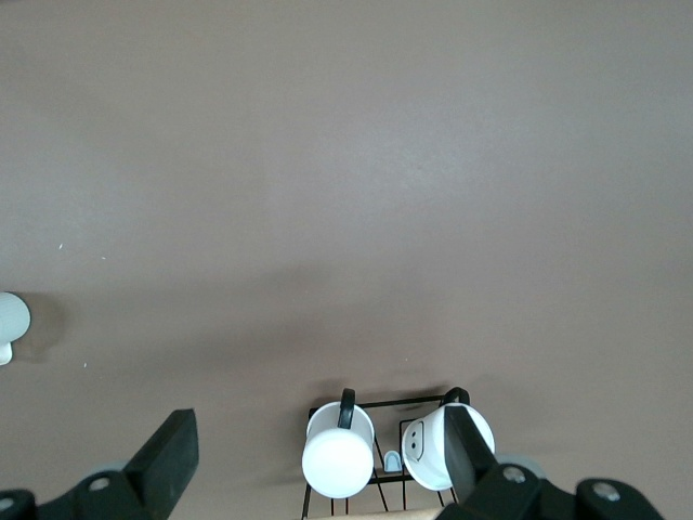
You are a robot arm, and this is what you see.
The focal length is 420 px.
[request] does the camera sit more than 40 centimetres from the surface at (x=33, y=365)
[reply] yes
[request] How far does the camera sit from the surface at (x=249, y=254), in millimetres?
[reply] 614 millimetres
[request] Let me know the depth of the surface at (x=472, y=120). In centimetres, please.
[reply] 58.7 centimetres
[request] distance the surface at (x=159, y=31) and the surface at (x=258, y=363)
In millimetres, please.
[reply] 491 millimetres
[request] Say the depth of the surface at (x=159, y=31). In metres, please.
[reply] 0.570 metres
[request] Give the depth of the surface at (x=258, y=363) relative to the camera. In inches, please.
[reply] 25.1 inches
